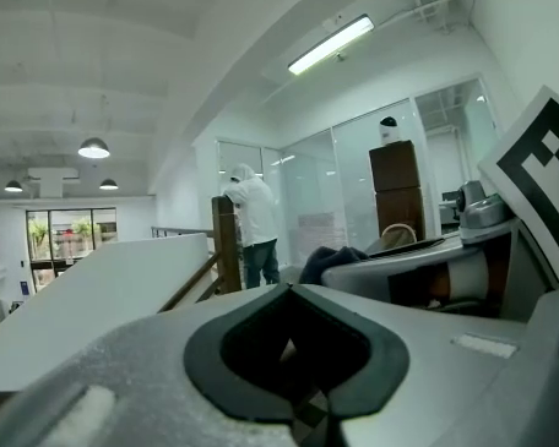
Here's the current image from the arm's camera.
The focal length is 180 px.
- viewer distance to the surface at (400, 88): 173.3 cm
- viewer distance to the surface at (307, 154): 305.3 cm
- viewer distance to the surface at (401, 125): 187.3 cm
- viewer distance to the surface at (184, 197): 289.7 cm
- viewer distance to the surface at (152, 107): 286.3 cm
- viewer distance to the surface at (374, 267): 11.1 cm
